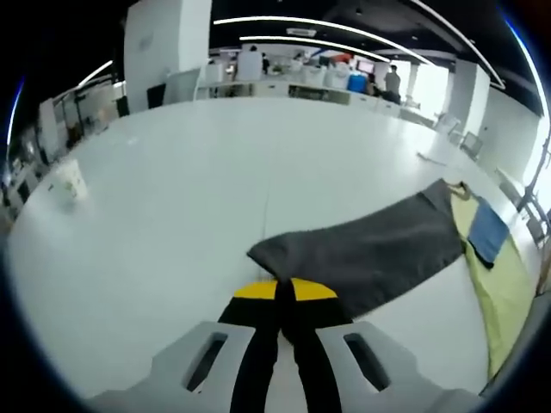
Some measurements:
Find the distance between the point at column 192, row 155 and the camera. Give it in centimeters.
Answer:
32.2
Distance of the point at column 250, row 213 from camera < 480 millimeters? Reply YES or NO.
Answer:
YES
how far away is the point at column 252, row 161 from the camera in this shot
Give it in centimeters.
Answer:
30.8
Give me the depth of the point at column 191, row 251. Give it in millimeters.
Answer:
166
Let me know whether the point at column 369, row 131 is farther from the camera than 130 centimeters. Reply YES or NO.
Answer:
NO
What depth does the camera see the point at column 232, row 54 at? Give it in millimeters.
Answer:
3565
